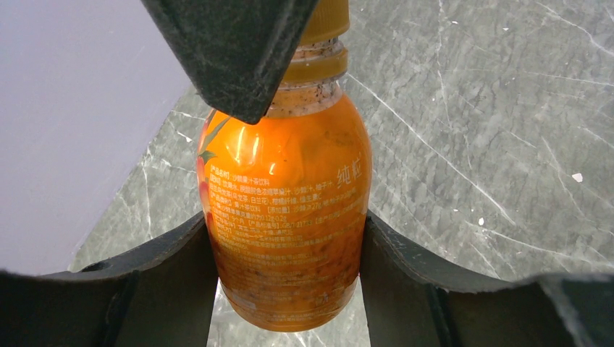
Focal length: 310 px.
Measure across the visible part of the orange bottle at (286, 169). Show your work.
True size: about 5.7 cm
Edge pixels: (198, 183), (371, 156)
Size in pixels = sqrt((371 - 198)^2 + (183 - 156)^2) = 175 px
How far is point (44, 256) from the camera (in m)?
0.55
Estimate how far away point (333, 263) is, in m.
0.11
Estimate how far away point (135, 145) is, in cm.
60.0
